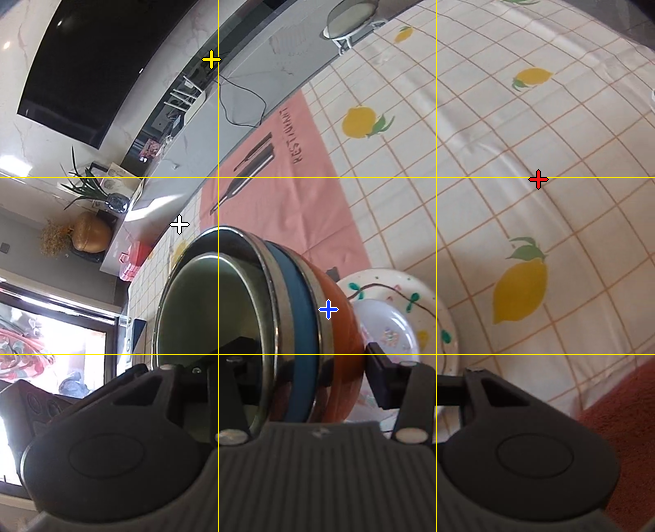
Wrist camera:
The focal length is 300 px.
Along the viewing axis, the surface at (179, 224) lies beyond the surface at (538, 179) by 43.1 cm.
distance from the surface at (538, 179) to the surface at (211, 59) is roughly 166.2 cm
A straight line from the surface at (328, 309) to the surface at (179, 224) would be 60.8 cm long.
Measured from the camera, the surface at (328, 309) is 11.9 cm away.
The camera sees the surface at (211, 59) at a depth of 123.4 cm.
